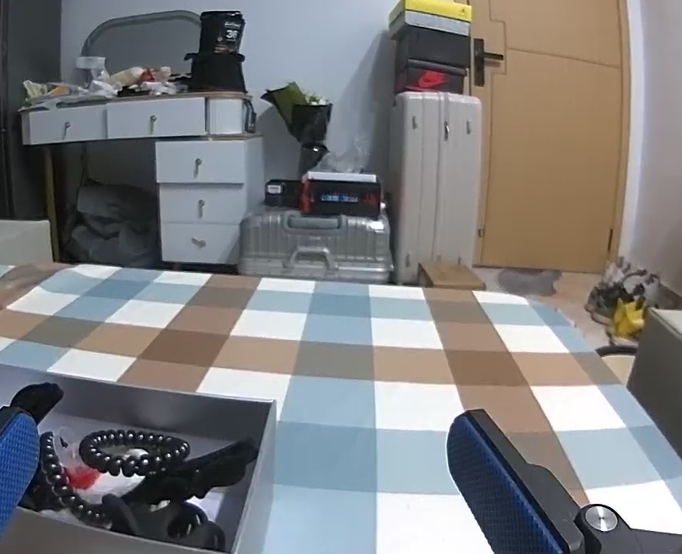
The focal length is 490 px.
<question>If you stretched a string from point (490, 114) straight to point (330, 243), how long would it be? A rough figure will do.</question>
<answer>Close to 1.1 metres.</answer>
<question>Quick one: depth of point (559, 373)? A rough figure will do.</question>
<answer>Looks like 0.4 metres.</answer>
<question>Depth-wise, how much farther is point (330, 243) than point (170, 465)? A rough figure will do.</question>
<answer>It's 1.3 metres farther away.</answer>
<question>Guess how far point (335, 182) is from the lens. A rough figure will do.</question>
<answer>Close to 1.4 metres.</answer>
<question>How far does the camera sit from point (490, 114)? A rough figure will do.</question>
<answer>The depth is 2.0 metres.</answer>
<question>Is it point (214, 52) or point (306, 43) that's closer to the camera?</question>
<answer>Point (214, 52), by the look of it.</answer>
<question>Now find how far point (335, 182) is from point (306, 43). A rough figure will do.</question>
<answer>About 0.9 metres.</answer>
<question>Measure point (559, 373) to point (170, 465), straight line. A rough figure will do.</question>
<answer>Just about 0.3 metres.</answer>
